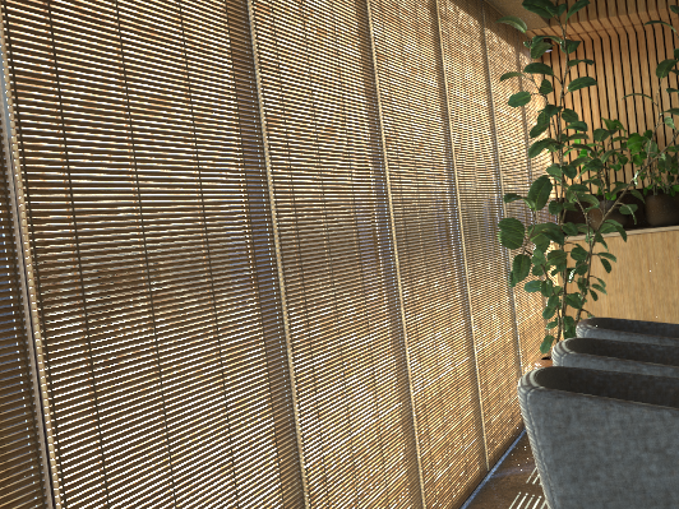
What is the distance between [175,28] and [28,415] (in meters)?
1.32

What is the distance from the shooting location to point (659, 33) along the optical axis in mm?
10302

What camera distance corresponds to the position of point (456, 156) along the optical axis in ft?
21.8

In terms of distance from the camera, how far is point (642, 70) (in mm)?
10358

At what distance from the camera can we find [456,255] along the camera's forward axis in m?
6.39

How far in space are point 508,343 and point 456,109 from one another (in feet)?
5.81

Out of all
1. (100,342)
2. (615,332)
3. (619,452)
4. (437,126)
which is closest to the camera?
(100,342)

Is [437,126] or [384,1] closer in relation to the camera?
[384,1]

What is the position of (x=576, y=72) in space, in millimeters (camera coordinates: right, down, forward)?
(2216, -1707, 10550)

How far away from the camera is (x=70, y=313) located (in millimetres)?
2594

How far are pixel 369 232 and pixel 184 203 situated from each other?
208 cm

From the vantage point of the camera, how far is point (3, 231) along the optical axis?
7.82ft

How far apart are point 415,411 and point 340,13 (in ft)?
6.05

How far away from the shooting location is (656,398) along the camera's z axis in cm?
424

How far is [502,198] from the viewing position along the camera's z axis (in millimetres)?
7947

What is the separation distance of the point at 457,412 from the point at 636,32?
19.0 ft

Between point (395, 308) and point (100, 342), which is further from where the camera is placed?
point (395, 308)

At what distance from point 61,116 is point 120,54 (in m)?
0.37

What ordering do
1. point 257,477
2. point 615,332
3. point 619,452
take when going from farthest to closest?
point 615,332 → point 619,452 → point 257,477

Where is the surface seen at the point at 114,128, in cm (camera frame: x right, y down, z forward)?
(-57, -32, 287)

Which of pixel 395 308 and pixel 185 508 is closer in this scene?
pixel 185 508

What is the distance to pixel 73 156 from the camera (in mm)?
2673

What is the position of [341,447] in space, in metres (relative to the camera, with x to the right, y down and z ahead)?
(0.01, 0.73, 4.26)
